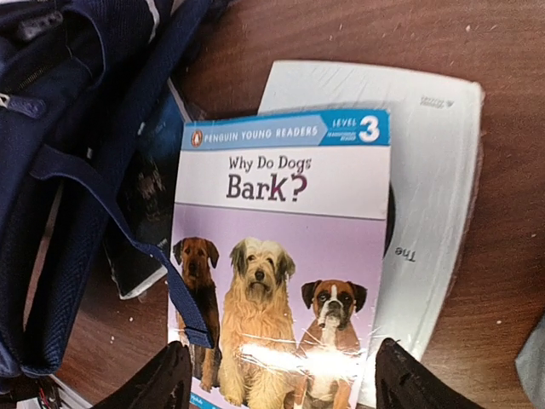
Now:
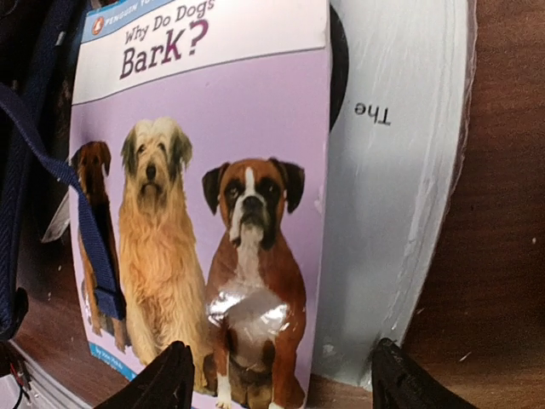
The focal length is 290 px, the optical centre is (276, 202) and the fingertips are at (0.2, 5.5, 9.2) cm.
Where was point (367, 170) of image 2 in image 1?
[399, 287]
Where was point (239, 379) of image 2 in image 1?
[310, 406]
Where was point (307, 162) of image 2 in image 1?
[368, 285]
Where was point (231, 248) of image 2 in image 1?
[318, 328]
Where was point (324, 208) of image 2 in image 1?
[376, 310]
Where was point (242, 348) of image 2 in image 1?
[316, 386]
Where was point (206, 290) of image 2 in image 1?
[296, 351]
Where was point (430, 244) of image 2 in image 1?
[427, 337]
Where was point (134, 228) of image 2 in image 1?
[241, 309]
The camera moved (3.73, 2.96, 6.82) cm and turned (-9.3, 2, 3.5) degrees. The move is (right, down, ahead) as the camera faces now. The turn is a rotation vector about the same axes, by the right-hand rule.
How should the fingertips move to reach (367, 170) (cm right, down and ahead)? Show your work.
Same point in image 1: (399, 287)
Lens distortion: too large to triangulate
Estimated depth ≈ 9.0 cm
Right of the camera = (x - centre x) × depth / focal length = (367 - 276) × 9.0 / 290 = 2.8 cm
Down from the camera = (y - centre y) × depth / focal length = (170 - 202) × 9.0 / 290 = -1.0 cm
From the fingertips = (right, down, depth) - fingertips = (2.8, -1.0, 9.0) - (0.2, 5.5, 9.2) = (2.6, -6.5, -0.2) cm
If I closed now, would that point be between the fingertips? no
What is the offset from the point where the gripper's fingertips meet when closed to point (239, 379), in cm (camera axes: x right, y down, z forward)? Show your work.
Same point in image 1: (310, 406)
Lens distortion: too large to triangulate
Estimated depth ≈ 9.9 cm
Right of the camera ≈ -1.5 cm
Down from the camera ≈ 7.0 cm
From the fingertips = (right, down, depth) - fingertips = (-1.5, 7.0, 9.9) - (0.2, 5.5, 9.2) = (-1.7, 1.5, 0.7) cm
If I closed now, would that point be between the fingertips? maybe
